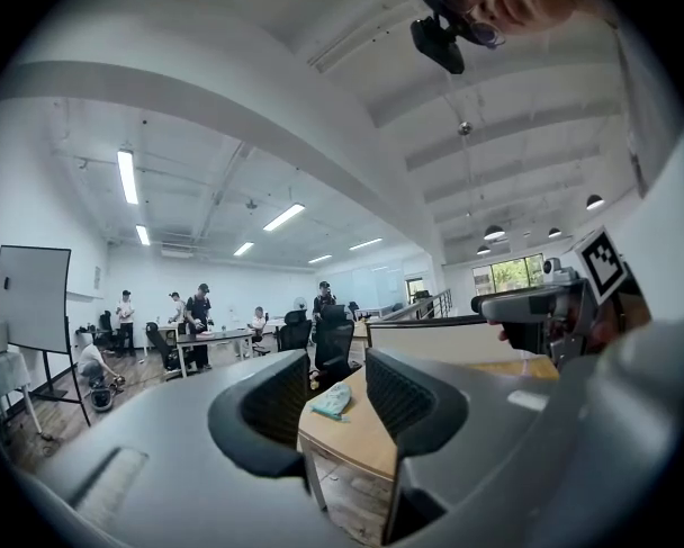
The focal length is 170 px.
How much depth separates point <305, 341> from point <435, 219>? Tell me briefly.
Depth difference is 3.32 m.
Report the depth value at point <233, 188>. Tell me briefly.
It's 2.99 m away.
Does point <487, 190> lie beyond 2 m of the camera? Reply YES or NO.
YES
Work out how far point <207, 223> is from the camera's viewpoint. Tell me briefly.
It's 3.76 m away.
